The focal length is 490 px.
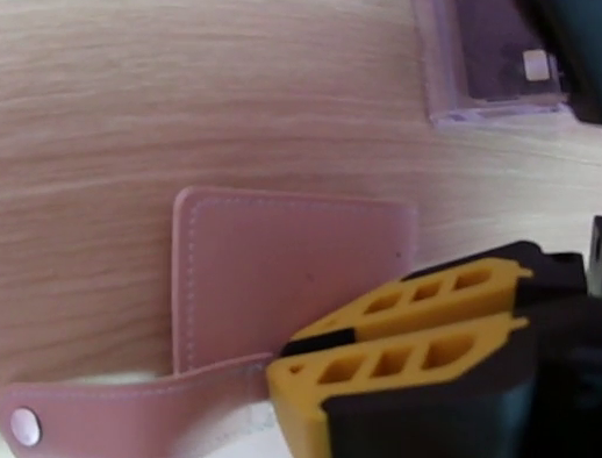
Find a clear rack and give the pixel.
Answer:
[448, 106]

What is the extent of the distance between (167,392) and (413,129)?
11.8 centimetres

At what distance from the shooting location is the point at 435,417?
6.9 cm

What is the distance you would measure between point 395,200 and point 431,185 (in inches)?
0.75

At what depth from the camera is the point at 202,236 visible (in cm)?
12.4

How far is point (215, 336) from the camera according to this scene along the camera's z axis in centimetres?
12.5

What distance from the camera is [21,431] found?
0.097 meters

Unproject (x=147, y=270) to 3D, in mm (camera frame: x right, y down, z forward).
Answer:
(-40, 10, 123)

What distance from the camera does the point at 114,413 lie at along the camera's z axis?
0.316 feet

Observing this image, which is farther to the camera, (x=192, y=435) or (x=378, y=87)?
(x=378, y=87)

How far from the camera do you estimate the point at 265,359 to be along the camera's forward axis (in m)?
0.122

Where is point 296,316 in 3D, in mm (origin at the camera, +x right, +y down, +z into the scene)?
(-1, 25, 138)

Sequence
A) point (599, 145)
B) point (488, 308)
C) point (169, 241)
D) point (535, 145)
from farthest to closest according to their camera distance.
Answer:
point (599, 145) → point (535, 145) → point (169, 241) → point (488, 308)

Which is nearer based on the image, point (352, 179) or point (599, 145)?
point (352, 179)

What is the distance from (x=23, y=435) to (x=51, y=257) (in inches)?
1.78

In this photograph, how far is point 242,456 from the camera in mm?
137

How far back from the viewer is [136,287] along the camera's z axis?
0.398 ft

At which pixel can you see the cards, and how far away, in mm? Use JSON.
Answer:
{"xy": [494, 36], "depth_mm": 157}

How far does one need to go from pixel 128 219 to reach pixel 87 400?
0.046m
